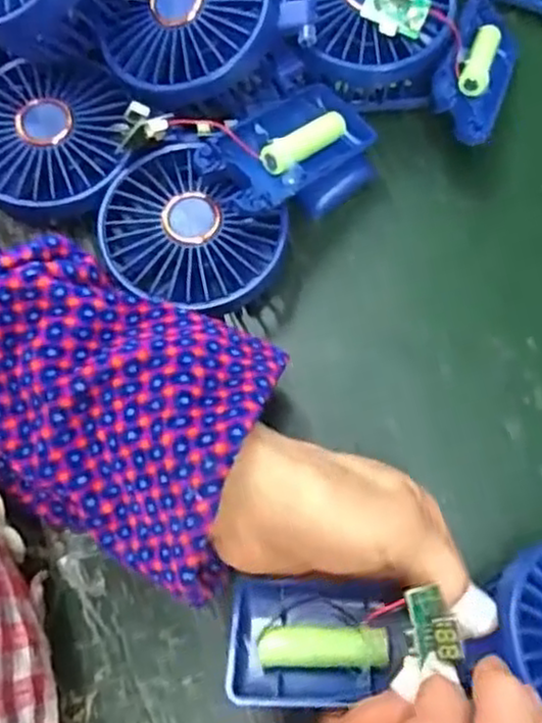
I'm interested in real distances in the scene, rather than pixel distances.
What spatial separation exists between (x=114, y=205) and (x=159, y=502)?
0.150 m

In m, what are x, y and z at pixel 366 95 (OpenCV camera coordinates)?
(0.054, -0.147, 0.387)

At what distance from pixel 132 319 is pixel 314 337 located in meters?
0.104

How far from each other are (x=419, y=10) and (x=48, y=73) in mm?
191

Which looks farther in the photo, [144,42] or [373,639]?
[144,42]

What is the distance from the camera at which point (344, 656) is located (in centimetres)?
28.1

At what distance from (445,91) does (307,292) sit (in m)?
0.123

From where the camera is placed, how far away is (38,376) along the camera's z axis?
0.280 m

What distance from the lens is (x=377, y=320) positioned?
37.0 cm

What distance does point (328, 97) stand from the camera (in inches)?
14.57

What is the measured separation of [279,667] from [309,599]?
27 mm

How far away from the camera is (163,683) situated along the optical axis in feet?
1.096

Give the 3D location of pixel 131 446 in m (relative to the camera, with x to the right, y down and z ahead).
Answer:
(-0.049, 0.030, 0.273)

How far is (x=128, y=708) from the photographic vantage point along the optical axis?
333mm

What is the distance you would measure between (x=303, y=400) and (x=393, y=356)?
5.0cm

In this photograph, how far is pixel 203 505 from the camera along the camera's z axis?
0.849ft

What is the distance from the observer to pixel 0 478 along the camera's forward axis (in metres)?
0.315

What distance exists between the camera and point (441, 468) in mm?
351

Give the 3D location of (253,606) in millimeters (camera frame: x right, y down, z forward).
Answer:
(-5, 96, 300)
